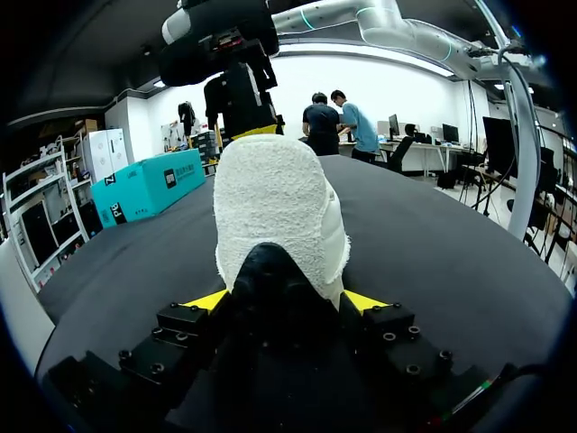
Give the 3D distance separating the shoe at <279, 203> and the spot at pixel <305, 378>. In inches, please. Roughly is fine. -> approx. 4 in
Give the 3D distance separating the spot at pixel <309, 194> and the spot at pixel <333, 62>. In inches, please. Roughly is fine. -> approx. 147 in
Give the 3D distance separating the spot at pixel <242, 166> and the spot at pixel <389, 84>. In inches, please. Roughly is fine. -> approx. 160 in
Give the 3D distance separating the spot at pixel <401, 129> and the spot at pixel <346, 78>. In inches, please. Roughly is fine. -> approx. 55 in
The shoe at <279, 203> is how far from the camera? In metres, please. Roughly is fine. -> approx. 0.08 m
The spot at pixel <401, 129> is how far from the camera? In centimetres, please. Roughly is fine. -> approx. 286 cm
